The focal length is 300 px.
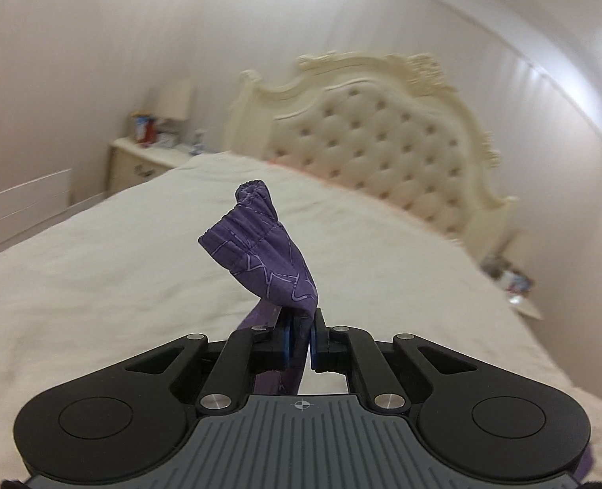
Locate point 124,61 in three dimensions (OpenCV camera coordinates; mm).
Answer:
(-912, -941, 1082)

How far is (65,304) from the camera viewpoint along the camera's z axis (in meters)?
0.366

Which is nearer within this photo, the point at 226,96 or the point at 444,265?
the point at 444,265

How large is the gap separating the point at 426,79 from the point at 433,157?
40.8 cm

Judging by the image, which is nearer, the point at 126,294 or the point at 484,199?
the point at 126,294

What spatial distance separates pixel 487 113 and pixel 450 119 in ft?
0.786

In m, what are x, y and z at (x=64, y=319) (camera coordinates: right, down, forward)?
(-0.379, 0.118, 0.344)

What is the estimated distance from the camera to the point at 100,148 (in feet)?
4.114

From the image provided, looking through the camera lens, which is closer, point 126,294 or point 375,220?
point 126,294

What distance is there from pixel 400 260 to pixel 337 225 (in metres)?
0.269

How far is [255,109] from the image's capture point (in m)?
1.411

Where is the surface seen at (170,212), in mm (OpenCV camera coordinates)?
(-354, -87, 741)

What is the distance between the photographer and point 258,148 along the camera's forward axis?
1468 mm

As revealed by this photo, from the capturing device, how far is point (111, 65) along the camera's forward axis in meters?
1.027

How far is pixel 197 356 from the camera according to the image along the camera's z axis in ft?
0.269

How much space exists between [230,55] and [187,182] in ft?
3.309

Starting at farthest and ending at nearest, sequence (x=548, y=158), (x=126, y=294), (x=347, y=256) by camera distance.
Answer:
1. (x=548, y=158)
2. (x=347, y=256)
3. (x=126, y=294)

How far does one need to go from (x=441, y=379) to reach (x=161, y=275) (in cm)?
57.1

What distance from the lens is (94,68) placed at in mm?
948

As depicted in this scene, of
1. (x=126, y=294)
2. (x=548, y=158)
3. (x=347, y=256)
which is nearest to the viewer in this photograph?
(x=126, y=294)

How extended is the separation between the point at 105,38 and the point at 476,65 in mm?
1887

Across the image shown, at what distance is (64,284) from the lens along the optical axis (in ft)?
1.292

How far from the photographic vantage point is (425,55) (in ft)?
3.851
